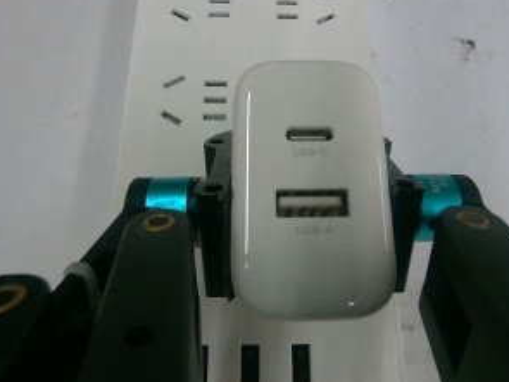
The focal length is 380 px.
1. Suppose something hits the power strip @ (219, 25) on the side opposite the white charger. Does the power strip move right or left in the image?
right
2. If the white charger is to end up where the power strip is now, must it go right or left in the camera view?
left
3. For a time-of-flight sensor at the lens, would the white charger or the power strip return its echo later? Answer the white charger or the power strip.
the power strip
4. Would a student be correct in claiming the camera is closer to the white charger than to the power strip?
yes
